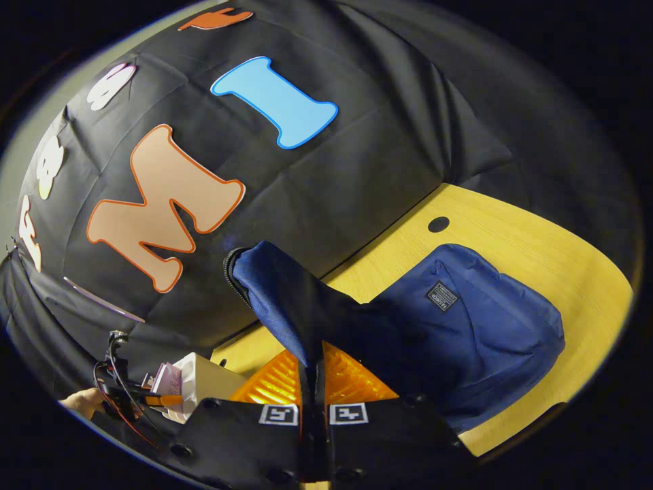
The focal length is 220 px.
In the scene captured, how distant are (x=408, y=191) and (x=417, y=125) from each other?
214mm

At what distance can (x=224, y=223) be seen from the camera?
1.462 feet

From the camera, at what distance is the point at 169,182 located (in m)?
0.366

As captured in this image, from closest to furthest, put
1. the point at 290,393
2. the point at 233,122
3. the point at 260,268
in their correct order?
the point at 290,393 → the point at 260,268 → the point at 233,122

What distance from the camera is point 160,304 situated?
465 mm

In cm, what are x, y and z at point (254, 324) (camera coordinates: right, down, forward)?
(-22.2, 28.1, 60.6)

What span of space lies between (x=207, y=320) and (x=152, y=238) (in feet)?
1.040

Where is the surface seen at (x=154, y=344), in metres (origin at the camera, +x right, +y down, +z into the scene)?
(-0.611, 0.399, 0.514)

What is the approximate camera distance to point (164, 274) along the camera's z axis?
17.23 inches

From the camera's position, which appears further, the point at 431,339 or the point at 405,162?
the point at 405,162

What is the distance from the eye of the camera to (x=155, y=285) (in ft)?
1.435

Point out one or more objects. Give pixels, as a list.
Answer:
- yellow table (559,259)

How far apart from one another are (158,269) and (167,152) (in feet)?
1.063

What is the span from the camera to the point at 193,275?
1.532 ft

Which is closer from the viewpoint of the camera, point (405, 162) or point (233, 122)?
point (233, 122)

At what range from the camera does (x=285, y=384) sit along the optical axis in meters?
0.082

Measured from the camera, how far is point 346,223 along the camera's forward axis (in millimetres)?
544

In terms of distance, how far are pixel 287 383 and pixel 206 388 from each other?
1.374 ft
